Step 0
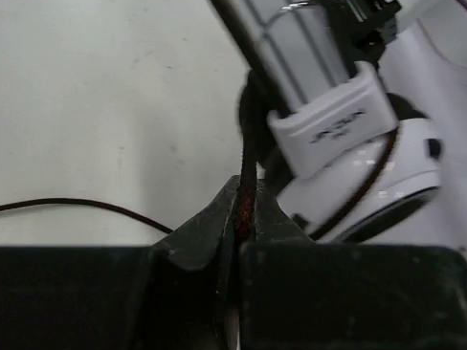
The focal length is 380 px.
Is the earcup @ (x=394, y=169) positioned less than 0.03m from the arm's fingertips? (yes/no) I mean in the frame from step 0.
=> No.
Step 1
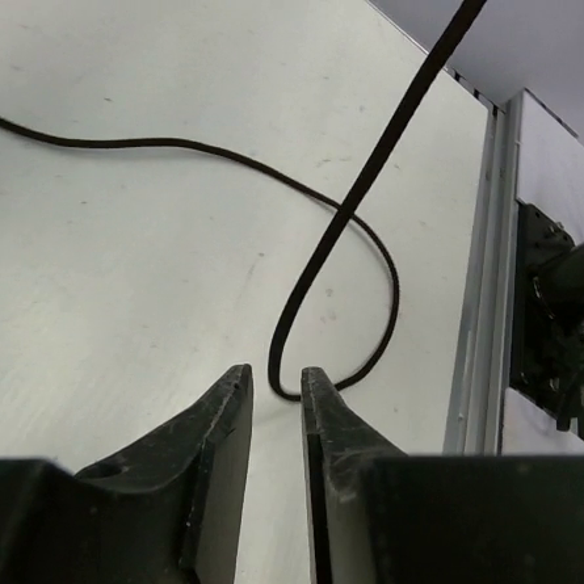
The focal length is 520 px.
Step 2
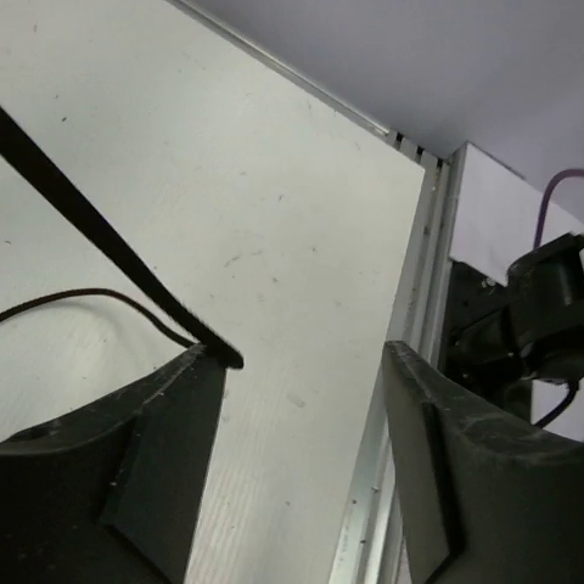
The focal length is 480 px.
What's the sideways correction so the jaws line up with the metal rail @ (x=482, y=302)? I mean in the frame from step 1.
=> Right: 0.151m.
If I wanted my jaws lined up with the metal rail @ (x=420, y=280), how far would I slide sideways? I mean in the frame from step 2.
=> Right: 0.101m.
